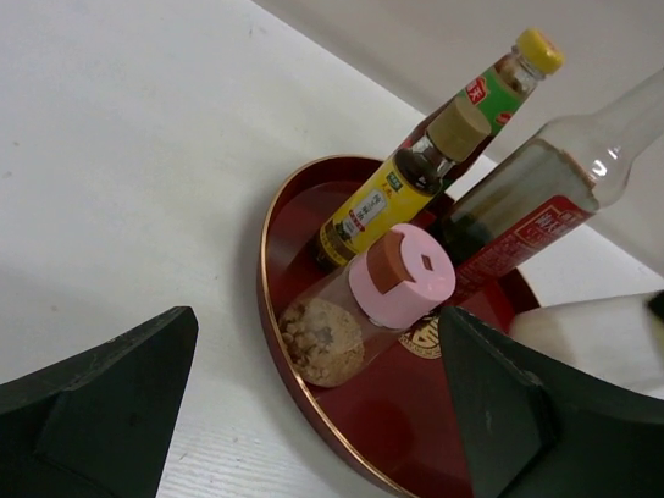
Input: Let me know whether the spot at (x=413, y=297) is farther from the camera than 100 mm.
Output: yes
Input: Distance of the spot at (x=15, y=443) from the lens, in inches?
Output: 2.6 in
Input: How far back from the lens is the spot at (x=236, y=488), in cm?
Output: 23.9 cm
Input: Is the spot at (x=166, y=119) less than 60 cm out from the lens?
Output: yes
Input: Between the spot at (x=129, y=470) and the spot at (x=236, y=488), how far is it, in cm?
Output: 15.7 cm
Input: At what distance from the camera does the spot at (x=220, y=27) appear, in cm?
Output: 47.0 cm
